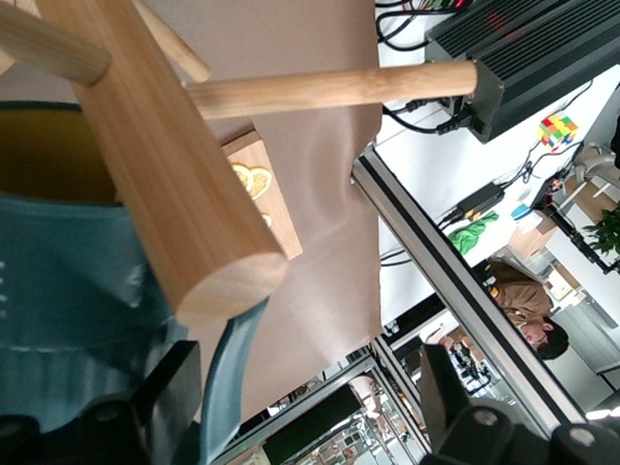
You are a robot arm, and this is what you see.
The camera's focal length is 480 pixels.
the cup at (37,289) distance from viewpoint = 11.0 centimetres
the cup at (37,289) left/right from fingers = left 6.0 centimetres
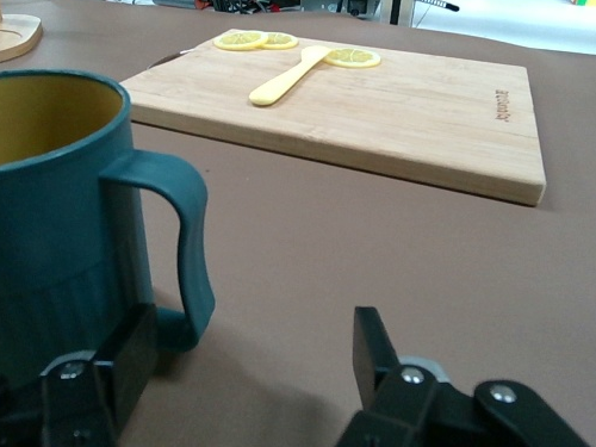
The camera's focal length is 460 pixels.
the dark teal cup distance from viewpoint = 11.9 centimetres
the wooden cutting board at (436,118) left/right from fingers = right 12.4 centimetres
